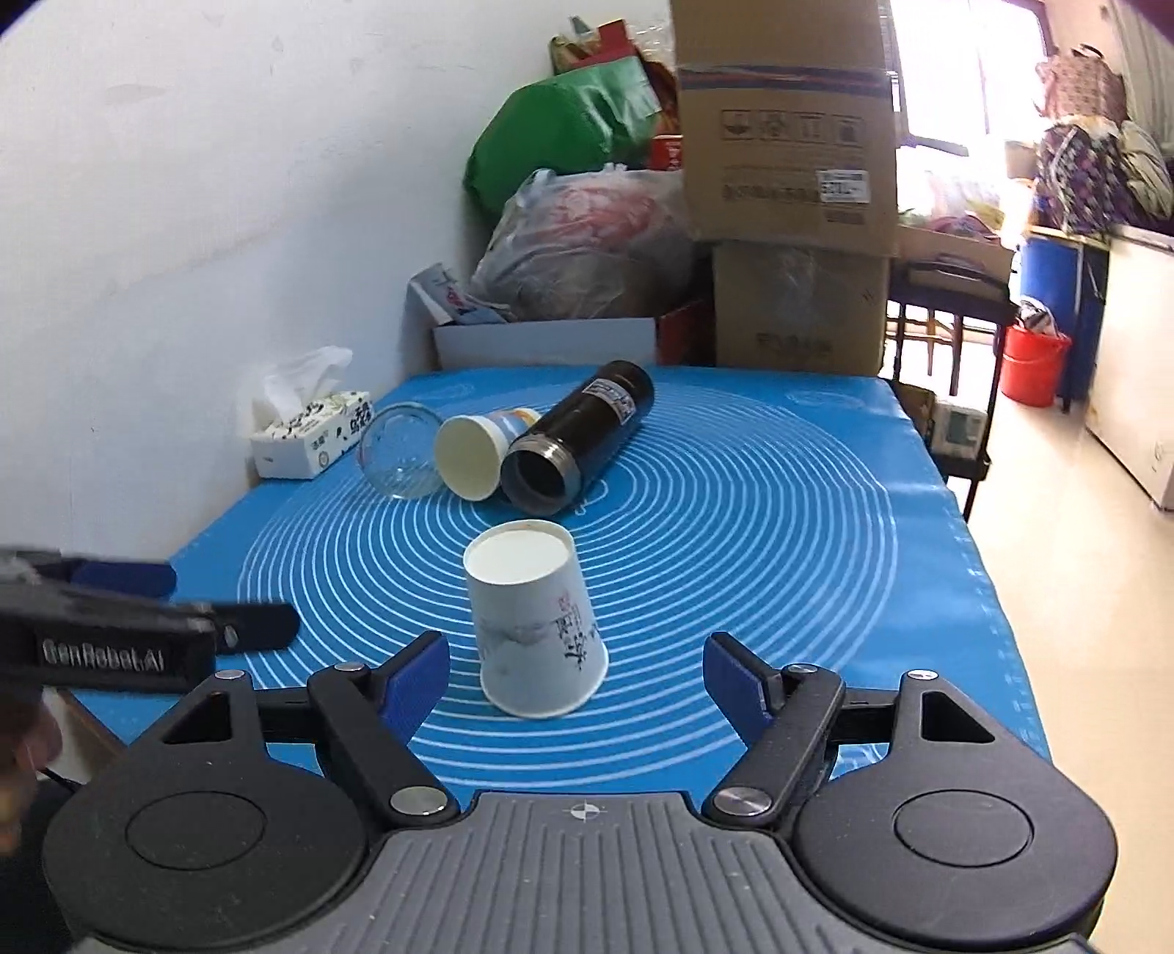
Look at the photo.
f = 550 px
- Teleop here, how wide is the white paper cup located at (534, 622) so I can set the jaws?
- Roughly 58 mm.
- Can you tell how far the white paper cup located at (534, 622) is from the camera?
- Roughly 242 mm.
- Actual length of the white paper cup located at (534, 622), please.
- Roughly 99 mm.
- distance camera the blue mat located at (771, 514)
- Roughly 400 mm.
